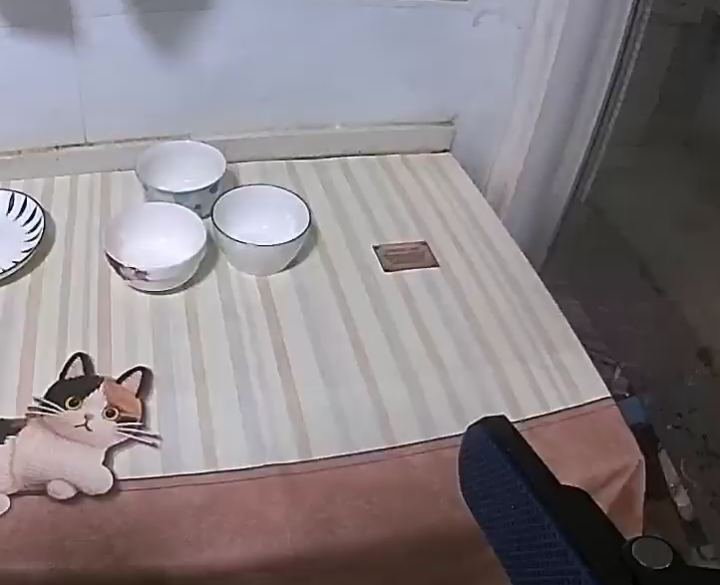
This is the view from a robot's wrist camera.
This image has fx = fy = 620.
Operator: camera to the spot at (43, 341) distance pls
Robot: Roughly 57.3 cm from the viewpoint.
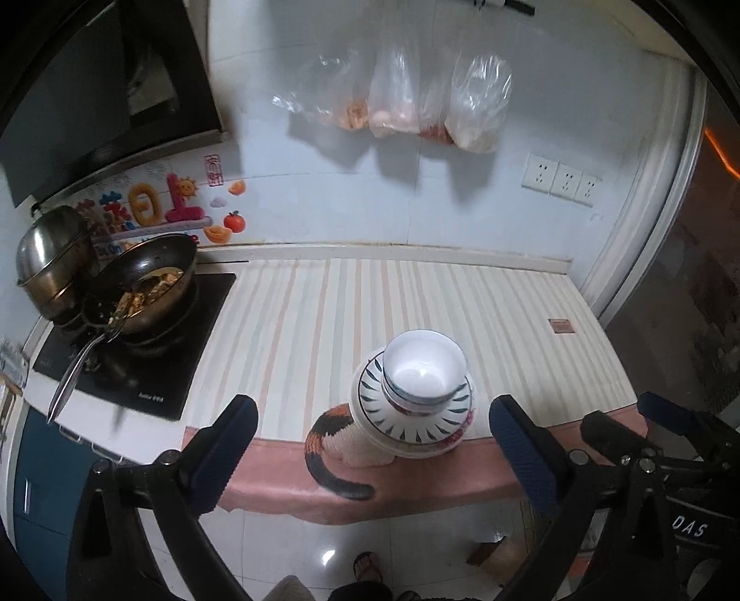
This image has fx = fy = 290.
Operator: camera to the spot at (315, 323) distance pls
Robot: Roughly 56.4 cm from the viewpoint.
